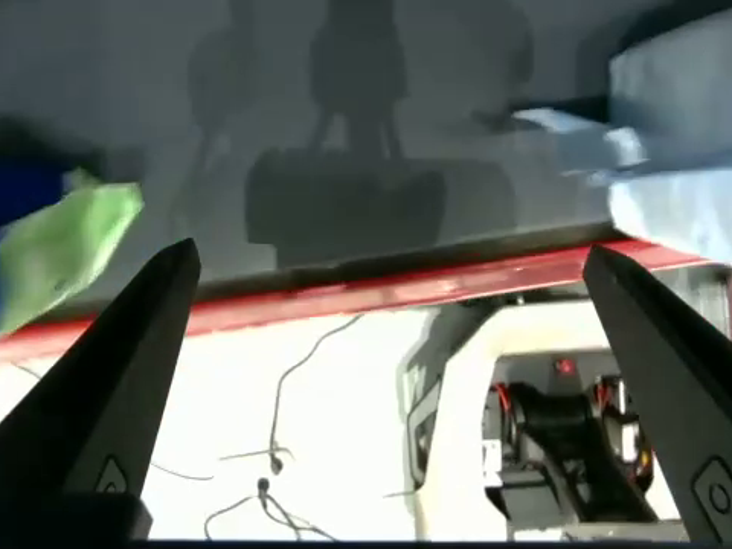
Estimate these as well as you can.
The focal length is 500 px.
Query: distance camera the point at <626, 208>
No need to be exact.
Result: 19 centimeters.
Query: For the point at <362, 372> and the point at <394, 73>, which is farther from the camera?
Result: The point at <362, 372>.
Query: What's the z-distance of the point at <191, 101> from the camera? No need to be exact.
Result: 21 centimeters.
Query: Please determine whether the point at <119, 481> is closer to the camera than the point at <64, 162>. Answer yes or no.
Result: Yes.
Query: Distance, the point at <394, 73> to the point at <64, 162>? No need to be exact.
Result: 15 centimeters.
